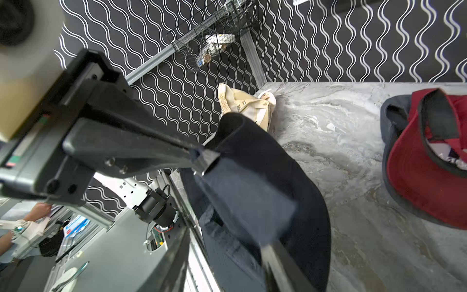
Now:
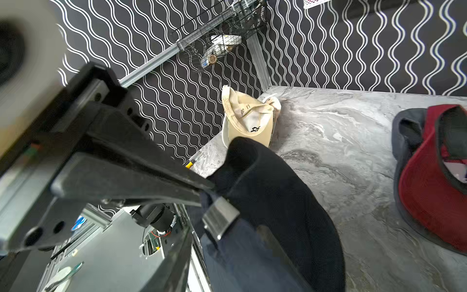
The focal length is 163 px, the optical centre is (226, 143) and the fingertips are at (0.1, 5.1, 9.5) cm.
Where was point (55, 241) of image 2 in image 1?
[71, 201]
